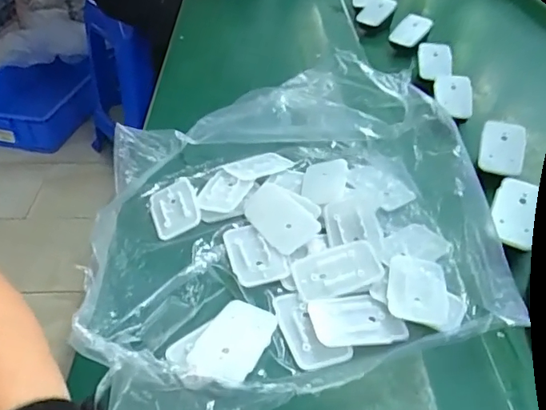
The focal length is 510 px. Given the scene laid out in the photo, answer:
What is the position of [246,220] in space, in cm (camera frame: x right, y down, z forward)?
(-2.3, 1.4, 45.7)

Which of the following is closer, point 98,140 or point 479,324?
point 479,324

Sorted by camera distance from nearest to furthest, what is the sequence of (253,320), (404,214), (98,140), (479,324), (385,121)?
(479,324), (253,320), (385,121), (404,214), (98,140)

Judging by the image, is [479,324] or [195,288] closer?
[479,324]

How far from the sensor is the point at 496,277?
354 mm

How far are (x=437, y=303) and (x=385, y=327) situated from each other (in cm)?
4.5

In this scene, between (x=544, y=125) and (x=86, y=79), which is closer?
(x=544, y=125)

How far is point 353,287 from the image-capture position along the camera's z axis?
0.39 meters

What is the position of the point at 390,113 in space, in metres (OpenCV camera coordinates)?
(0.093, -0.073, 0.406)

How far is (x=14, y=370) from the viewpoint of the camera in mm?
270

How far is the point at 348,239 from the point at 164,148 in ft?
0.58

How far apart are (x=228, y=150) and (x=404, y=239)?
19.8cm

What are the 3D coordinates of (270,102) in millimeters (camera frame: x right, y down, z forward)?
(-3, -94, 467)

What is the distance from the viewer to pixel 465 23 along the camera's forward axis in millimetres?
1145

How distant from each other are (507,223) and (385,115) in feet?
0.46

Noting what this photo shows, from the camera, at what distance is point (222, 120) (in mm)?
485

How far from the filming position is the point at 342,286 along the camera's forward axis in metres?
0.39

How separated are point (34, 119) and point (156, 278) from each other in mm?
1431

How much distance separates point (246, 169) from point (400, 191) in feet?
0.50

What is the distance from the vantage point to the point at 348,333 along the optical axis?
36.4cm

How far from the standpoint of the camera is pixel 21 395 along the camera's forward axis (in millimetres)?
265

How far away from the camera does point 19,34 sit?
1869 mm

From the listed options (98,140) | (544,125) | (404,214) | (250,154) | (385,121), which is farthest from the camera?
(98,140)
